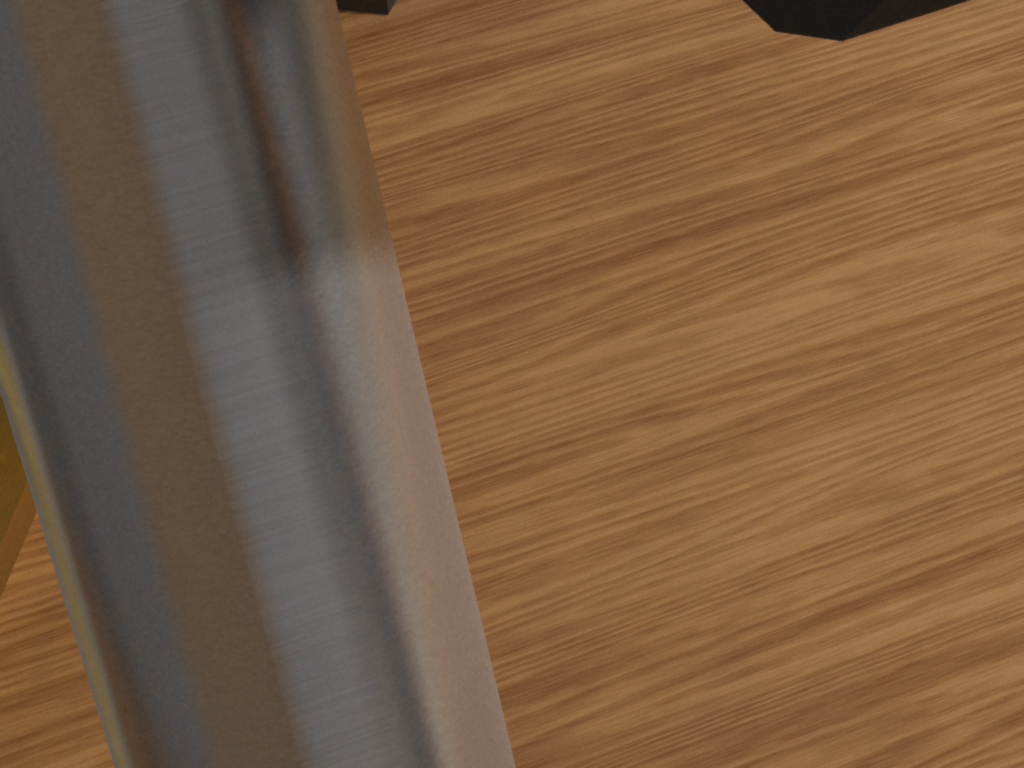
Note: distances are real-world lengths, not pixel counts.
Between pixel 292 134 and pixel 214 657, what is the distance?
3.18 inches

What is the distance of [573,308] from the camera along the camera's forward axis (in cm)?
81.7

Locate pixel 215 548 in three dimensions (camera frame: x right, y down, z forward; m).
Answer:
(-0.044, 0.024, 0.363)

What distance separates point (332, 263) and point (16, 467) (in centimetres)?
41.3

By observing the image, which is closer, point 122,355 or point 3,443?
point 122,355

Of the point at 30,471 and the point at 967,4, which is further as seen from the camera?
the point at 967,4

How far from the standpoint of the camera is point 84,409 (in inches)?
14.09

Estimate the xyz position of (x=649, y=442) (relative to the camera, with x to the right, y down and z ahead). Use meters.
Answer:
(0.043, 0.018, 0.765)

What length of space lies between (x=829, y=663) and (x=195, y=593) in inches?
14.03

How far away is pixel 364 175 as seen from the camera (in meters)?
0.367

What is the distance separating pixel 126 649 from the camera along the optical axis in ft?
1.234

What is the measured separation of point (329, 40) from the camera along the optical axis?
358mm

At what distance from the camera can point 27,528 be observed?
74.7cm

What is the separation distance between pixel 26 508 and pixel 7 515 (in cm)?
1.2

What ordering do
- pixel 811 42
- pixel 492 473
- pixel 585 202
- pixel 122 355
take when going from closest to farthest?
pixel 122 355 → pixel 492 473 → pixel 585 202 → pixel 811 42

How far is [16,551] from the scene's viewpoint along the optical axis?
29.09 inches

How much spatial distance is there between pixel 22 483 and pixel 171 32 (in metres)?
0.428

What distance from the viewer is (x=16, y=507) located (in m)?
0.736

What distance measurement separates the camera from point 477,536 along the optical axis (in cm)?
73.7

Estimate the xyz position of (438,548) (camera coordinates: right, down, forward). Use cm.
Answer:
(-1.2, 2.6, 38.5)

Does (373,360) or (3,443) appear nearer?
(373,360)

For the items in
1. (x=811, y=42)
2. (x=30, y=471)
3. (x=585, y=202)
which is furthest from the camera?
(x=811, y=42)
